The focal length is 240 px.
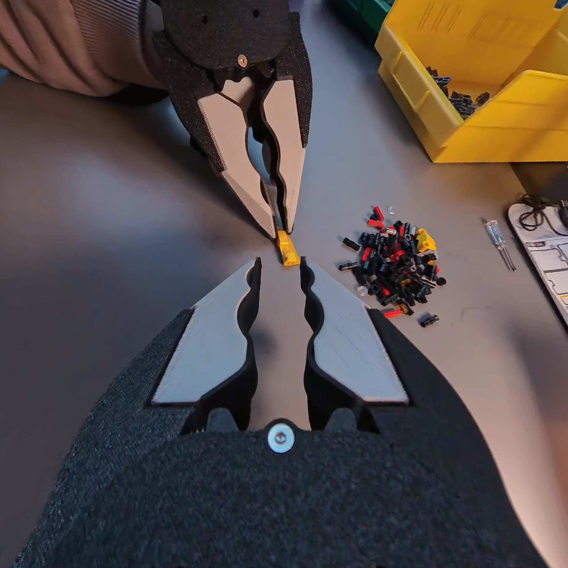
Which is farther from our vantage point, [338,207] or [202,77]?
[338,207]

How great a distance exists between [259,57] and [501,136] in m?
0.294

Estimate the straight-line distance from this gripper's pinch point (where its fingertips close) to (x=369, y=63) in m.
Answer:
0.412

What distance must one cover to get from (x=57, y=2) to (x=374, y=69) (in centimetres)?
37.9

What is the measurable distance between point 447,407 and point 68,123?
1.067 ft

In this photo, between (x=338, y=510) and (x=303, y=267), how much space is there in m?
0.106

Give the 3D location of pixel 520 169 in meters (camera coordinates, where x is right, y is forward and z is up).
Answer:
(0.328, 0.330, 0.158)

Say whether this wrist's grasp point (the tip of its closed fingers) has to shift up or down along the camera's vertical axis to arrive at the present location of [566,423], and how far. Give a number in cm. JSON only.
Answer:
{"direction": "down", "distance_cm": 12.6}

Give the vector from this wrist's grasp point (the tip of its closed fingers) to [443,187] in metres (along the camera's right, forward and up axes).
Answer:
(0.188, 0.128, 0.099)

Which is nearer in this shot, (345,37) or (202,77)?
(202,77)

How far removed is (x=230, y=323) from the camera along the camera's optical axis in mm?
87

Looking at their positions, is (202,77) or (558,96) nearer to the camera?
(202,77)

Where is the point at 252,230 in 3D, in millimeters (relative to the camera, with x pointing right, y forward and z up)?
(-27, 204, 46)

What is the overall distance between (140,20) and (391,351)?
0.264 m

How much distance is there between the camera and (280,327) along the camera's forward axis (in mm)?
175

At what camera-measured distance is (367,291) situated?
20.0cm

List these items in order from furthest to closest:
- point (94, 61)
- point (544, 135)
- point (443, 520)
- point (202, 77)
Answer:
point (544, 135) > point (94, 61) > point (202, 77) > point (443, 520)

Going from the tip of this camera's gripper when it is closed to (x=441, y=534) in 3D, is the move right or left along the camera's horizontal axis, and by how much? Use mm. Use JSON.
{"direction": "right", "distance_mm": 26}

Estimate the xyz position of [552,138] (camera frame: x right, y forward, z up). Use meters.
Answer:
(0.334, 0.296, 0.180)

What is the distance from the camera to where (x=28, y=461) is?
121 mm

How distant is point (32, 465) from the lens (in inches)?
4.75

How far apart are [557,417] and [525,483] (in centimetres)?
6.5

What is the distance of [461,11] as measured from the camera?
0.317 metres

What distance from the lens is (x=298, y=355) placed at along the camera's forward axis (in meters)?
0.170

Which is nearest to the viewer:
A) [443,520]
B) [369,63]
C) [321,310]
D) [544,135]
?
[443,520]

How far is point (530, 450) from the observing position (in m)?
0.176

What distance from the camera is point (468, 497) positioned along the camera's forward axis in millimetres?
46
